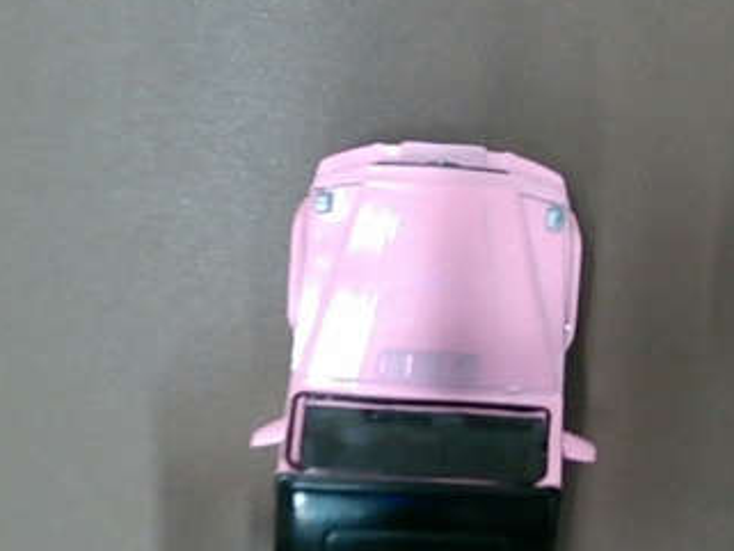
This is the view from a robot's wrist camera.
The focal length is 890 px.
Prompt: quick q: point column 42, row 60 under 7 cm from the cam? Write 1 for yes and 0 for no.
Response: 0

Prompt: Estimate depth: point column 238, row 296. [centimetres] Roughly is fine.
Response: 18

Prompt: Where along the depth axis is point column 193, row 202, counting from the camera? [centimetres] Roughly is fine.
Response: 18

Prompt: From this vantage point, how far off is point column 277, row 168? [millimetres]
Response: 177

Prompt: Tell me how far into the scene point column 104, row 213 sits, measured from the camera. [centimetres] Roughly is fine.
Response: 18

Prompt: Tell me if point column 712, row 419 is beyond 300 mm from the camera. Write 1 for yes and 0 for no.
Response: 0

